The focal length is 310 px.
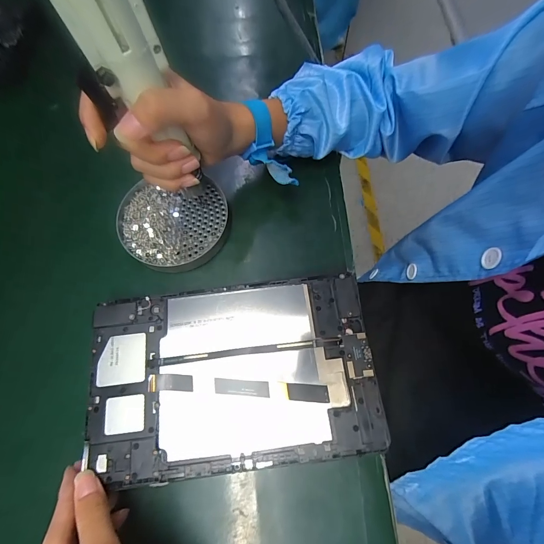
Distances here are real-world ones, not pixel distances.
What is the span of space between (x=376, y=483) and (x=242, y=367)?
148 millimetres

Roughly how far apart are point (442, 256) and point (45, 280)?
0.425 metres

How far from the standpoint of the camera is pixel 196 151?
259 millimetres

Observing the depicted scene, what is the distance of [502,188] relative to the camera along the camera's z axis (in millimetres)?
271

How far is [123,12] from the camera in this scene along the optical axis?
167 millimetres

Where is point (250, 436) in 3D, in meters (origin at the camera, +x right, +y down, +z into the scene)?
(-0.017, 0.132, 0.249)

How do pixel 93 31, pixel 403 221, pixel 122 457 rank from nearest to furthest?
pixel 93 31
pixel 122 457
pixel 403 221

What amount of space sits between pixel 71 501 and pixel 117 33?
12.01 inches

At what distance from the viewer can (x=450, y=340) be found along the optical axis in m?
0.389

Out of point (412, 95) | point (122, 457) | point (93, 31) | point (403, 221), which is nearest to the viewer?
point (93, 31)

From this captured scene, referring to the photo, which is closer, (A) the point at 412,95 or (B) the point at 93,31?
(B) the point at 93,31

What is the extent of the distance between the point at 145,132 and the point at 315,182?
20.4 cm

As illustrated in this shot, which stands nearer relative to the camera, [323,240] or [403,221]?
[323,240]

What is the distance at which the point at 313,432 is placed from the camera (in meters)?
0.249

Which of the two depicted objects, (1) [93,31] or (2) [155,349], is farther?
(2) [155,349]

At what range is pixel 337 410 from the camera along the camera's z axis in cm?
25.2

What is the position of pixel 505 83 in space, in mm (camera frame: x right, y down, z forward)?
(191, -155, 255)

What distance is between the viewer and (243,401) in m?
0.257

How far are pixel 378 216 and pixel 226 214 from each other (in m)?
1.013

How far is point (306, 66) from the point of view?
0.321m

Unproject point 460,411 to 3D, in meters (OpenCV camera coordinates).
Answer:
(0.215, 0.160, 0.355)

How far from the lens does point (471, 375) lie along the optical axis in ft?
1.203

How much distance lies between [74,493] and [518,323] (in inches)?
14.16
